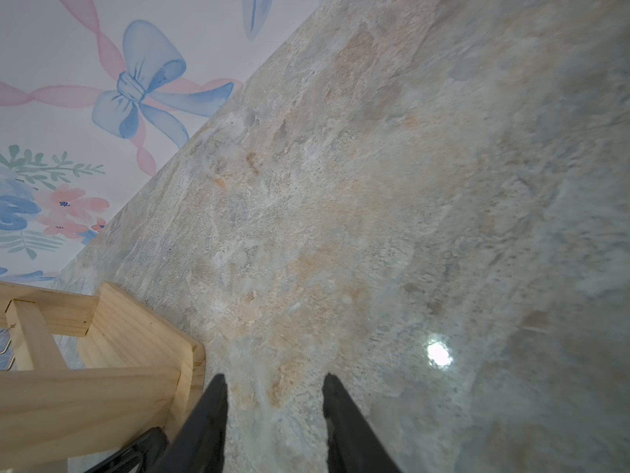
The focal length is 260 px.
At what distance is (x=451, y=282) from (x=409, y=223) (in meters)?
0.04

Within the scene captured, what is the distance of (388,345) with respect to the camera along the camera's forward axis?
144 mm

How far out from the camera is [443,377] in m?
0.13

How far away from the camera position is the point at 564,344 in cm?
11.5

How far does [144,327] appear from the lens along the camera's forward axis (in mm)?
241

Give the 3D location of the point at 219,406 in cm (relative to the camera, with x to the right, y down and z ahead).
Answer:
(-2.9, 4.8, 7.7)

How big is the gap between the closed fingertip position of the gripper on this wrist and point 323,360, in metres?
0.07

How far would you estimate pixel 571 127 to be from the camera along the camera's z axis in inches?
5.35

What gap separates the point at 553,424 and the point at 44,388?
23.8 centimetres

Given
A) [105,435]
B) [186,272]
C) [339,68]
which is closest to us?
[105,435]

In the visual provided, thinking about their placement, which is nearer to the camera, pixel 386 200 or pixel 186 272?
pixel 386 200

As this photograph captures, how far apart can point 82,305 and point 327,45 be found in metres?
0.39

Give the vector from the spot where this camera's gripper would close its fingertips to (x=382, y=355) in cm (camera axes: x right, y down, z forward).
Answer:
(4.7, 0.7, 5.0)

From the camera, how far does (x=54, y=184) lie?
13.63 inches

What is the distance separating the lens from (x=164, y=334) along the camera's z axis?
223 mm

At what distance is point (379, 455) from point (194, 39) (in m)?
0.35

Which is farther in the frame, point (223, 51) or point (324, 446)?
point (223, 51)

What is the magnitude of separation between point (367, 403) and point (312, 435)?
0.04 metres

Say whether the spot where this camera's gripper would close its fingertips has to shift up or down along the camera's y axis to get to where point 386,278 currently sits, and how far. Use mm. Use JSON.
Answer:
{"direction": "up", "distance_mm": 29}

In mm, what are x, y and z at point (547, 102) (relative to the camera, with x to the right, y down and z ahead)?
(109, -60, 143)

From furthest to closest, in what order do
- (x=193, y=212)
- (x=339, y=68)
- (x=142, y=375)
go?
(x=193, y=212), (x=339, y=68), (x=142, y=375)

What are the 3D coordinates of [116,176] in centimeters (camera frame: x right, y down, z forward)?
(-30.5, -8.6, 36.8)

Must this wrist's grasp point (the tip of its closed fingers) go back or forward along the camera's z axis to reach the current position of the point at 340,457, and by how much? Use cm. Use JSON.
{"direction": "back", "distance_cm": 1.8}

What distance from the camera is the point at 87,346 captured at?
0.29 m

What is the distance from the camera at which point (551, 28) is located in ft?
0.50

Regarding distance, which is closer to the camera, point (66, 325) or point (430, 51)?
point (430, 51)

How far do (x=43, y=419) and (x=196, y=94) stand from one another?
1.046 feet
